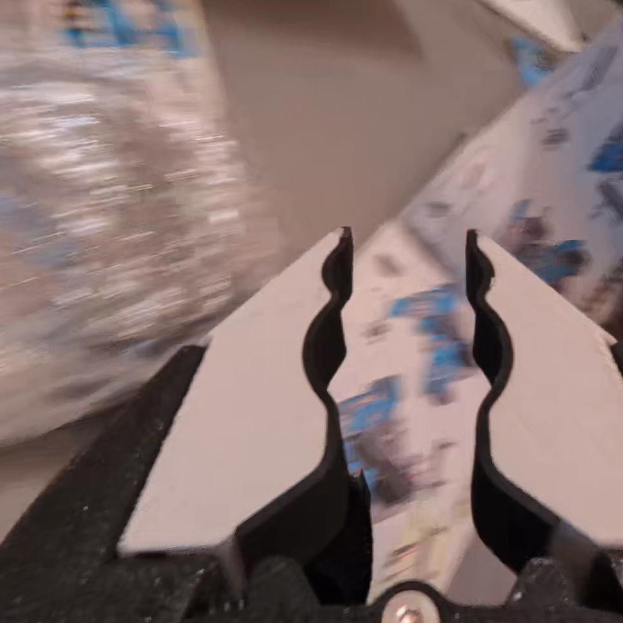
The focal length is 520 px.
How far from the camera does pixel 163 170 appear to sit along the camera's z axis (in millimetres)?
196

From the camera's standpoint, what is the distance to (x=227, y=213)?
0.202m

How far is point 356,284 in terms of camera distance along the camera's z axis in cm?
27.5

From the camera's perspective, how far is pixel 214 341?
0.329 ft

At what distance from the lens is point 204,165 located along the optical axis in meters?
0.205

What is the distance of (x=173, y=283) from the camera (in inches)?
7.19

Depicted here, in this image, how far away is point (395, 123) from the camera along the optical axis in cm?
34.8

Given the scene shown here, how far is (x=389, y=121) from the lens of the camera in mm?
347
